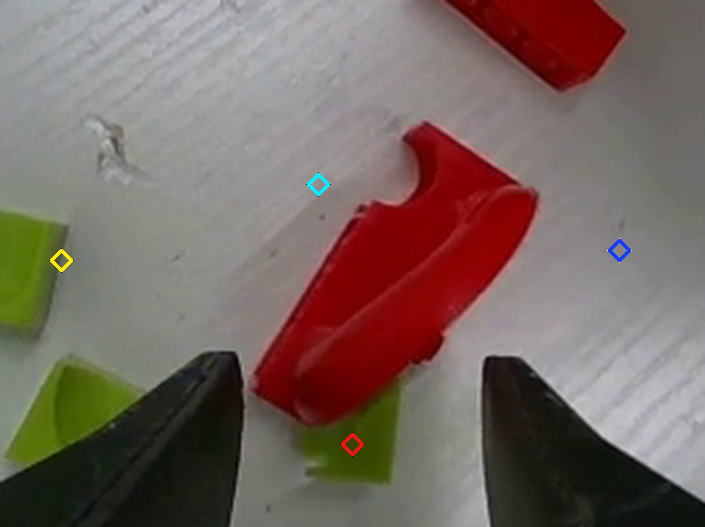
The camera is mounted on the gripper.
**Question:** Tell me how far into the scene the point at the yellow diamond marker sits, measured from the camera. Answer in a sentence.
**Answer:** The depth is 16.2 cm.

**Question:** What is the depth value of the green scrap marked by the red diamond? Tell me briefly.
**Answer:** Depth: 16.3 cm.

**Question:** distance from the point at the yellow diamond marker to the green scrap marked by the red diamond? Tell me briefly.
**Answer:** About 5.4 cm apart.

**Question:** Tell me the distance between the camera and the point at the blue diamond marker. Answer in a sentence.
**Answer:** It's about 17.3 cm away.

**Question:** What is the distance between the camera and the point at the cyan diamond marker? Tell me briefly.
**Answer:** Maybe 16.7 cm.

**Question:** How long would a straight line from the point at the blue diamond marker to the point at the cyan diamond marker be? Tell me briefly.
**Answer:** Around 5.2 cm, point to point.

